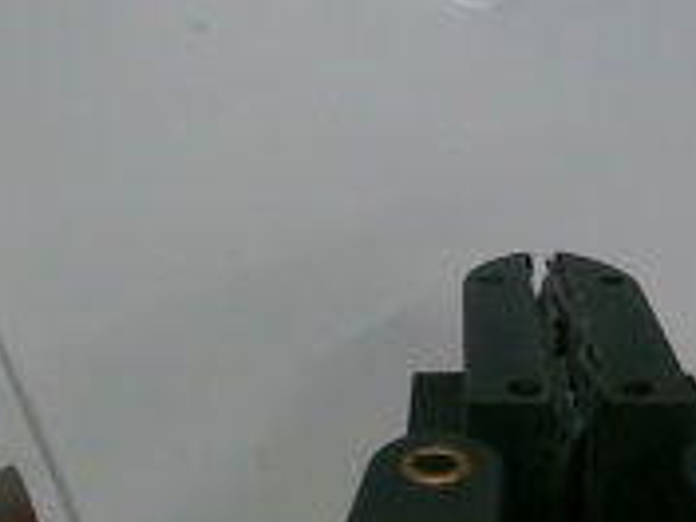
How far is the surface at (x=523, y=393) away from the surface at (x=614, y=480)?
11mm.
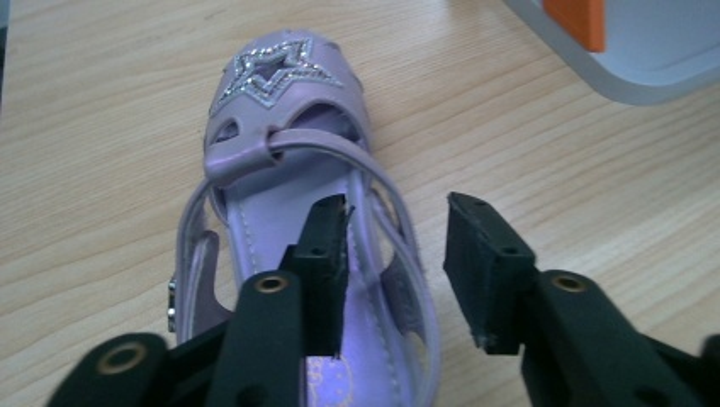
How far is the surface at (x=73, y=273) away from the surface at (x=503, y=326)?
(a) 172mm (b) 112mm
(a)
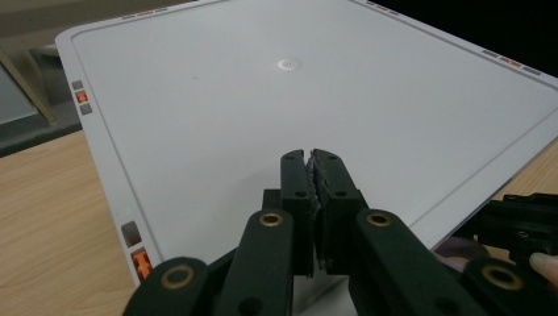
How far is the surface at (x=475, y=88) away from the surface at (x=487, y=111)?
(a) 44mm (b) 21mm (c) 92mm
(b)
